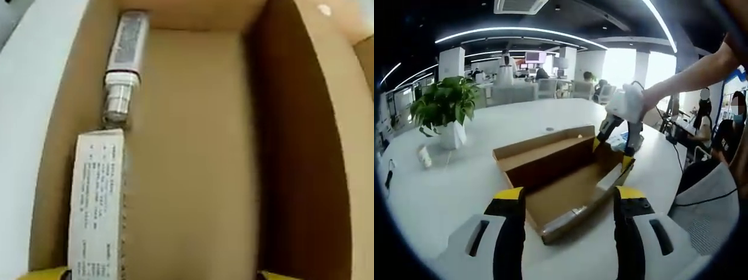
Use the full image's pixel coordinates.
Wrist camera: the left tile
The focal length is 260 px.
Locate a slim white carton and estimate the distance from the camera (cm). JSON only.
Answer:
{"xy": [95, 232], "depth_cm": 11.9}

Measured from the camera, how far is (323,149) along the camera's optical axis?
0.139m

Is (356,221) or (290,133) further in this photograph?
(290,133)

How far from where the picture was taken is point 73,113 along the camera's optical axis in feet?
0.479

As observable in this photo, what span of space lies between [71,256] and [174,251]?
8.3cm

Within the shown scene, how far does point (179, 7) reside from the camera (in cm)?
22.9

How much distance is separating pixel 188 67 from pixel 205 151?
0.280 ft

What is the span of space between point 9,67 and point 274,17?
11.10 inches

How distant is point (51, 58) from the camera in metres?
0.239

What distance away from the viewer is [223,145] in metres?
0.210

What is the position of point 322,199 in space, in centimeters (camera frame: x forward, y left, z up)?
(13.3, -8.0, -3.3)

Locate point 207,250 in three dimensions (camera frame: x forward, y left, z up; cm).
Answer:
(17.7, -1.6, -8.1)

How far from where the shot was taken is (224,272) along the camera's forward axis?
171 millimetres

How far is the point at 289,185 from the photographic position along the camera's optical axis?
6.78 inches

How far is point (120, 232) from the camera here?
4.98 inches

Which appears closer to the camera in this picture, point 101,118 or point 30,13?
point 101,118

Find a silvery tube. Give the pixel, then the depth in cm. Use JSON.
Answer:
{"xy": [123, 67], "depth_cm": 20.2}

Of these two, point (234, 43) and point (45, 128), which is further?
point (234, 43)

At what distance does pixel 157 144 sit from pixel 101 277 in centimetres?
11.7

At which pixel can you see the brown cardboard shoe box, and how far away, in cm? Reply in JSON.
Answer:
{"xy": [187, 6], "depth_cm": 22.9}
